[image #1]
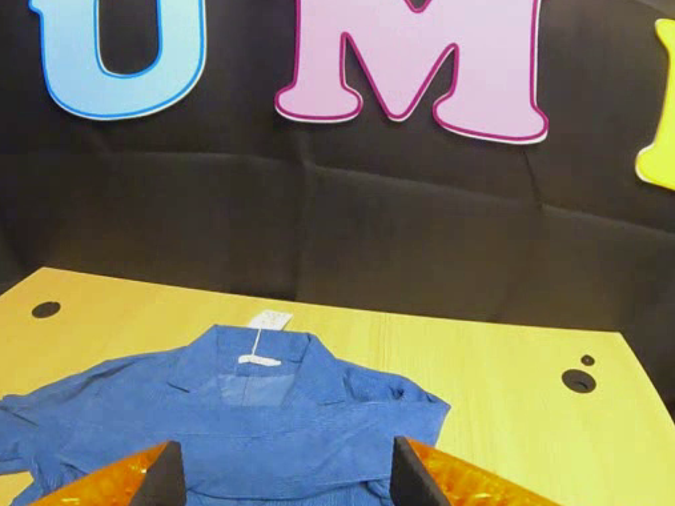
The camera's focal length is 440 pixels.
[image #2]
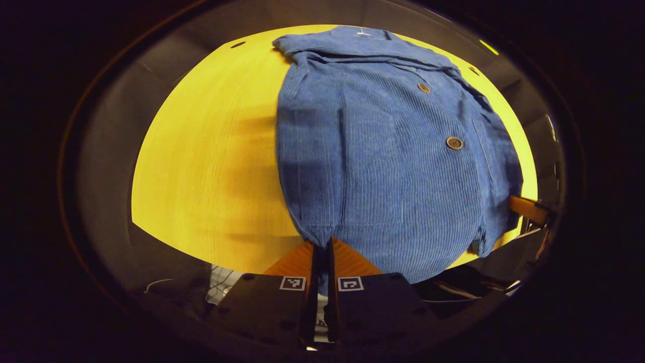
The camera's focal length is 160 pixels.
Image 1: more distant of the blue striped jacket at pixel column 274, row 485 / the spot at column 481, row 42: The spot at column 481, row 42.
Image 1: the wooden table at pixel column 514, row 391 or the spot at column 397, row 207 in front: The wooden table at pixel column 514, row 391.
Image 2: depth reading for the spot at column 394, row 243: 5.4 inches.
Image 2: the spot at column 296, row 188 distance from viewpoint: 6.0 inches.
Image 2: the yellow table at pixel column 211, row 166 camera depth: 6.8 inches.
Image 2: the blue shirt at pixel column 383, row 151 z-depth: 6.0 inches.
